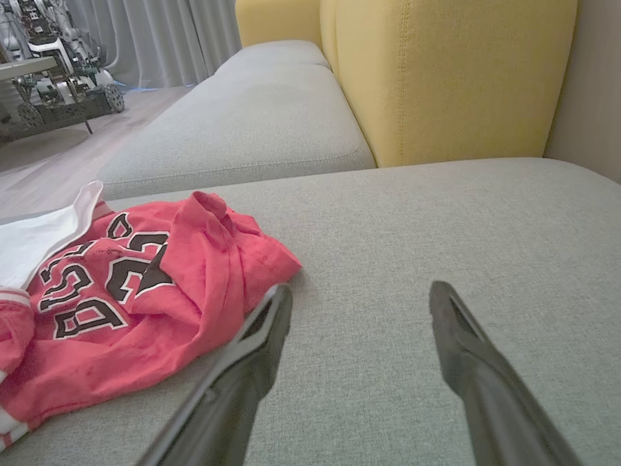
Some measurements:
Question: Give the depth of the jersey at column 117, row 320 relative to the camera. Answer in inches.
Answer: 9.8in.

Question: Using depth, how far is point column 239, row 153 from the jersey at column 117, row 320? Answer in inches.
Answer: 17.5in.

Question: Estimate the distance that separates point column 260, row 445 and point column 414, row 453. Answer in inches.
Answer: 3.3in.

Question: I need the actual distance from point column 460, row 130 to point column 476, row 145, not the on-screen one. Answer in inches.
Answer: 1.6in.

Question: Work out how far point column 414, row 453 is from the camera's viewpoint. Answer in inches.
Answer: 6.9in.

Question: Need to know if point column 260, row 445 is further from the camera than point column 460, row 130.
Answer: No.

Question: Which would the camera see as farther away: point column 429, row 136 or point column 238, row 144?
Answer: Point column 238, row 144.

